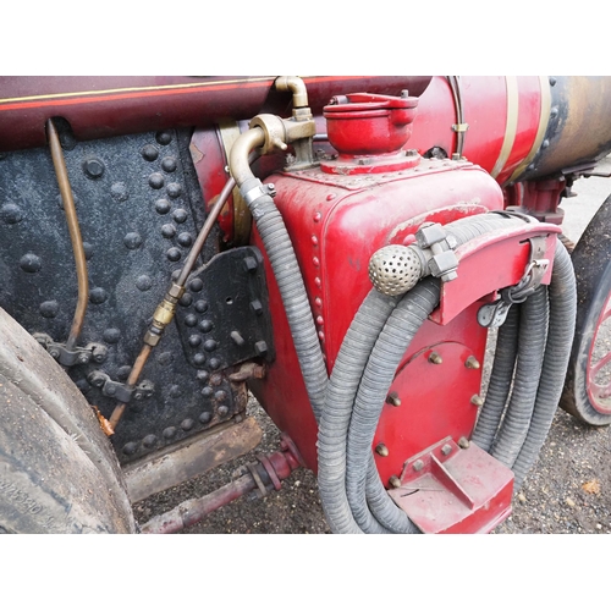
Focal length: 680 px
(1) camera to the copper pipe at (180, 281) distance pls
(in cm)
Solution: 146.3 cm.
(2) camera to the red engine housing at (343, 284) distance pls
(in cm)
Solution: 137.2 cm.
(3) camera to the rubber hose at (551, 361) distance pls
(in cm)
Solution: 168.0 cm.
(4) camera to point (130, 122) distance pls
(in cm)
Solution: 137.9 cm.
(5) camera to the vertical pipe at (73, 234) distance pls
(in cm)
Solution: 136.3 cm.
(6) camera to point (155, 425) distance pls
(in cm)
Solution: 164.6 cm.
